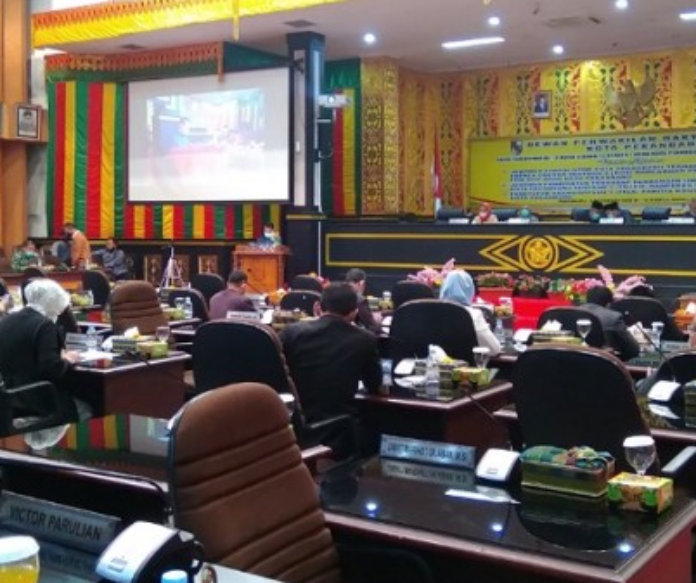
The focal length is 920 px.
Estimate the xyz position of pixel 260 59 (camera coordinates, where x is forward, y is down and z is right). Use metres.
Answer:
(12.08, -3.06, -1.15)

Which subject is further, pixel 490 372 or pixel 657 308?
pixel 657 308

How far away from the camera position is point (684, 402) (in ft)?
10.4

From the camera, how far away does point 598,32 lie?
35.8 ft

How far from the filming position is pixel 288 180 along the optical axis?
1105cm

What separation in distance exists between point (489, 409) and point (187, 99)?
29.4 ft

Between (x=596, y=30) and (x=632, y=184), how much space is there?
9.19ft

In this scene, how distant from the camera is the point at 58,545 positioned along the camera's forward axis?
185cm

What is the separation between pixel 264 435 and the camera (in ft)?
6.71

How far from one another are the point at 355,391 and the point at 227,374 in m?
0.54

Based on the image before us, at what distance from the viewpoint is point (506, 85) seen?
13555 mm

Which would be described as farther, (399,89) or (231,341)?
(399,89)

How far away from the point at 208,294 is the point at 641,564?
250 inches

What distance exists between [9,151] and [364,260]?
6127mm

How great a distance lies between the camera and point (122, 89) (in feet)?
41.7

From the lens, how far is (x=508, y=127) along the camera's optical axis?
13.6 m

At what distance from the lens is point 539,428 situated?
115 inches

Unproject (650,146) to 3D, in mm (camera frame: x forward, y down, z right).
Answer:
(12607, -2024, 4209)

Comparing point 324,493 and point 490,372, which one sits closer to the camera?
point 324,493

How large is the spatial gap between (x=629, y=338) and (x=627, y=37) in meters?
8.09

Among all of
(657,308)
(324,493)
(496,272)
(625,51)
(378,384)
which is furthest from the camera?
(625,51)

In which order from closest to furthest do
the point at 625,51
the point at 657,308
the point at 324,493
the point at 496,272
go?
the point at 324,493
the point at 657,308
the point at 496,272
the point at 625,51

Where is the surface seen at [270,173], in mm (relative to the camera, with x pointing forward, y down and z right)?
(11211, -1437, -937)
